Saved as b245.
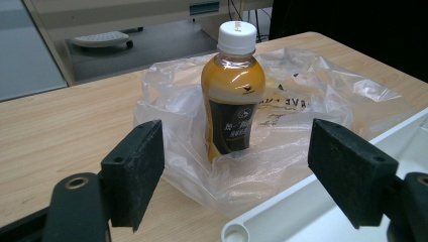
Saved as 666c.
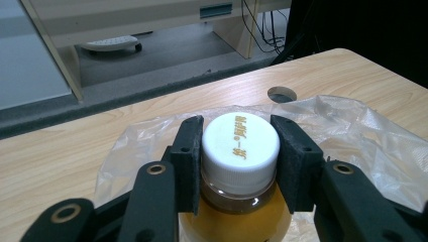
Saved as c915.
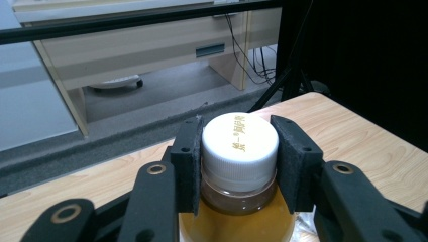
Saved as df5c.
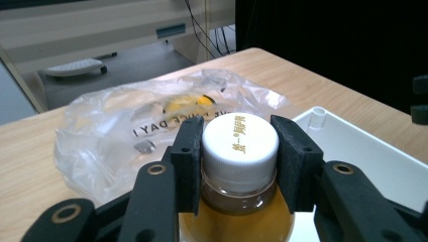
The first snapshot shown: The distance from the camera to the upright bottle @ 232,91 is 0.182m.
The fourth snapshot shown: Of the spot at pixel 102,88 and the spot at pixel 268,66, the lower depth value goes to the spot at pixel 268,66.
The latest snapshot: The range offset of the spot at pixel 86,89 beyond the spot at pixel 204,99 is 1.231m.
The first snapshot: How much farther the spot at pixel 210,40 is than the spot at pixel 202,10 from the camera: 0.492m.
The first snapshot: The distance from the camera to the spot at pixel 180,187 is 0.173m.
